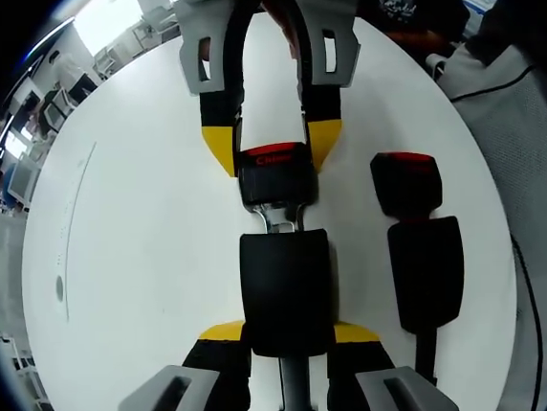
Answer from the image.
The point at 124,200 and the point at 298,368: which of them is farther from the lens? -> the point at 124,200
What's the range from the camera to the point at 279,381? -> 10.6 cm
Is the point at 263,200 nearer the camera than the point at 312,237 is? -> nope
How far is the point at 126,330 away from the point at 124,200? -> 13.7 cm
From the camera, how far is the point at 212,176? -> 17.3 cm
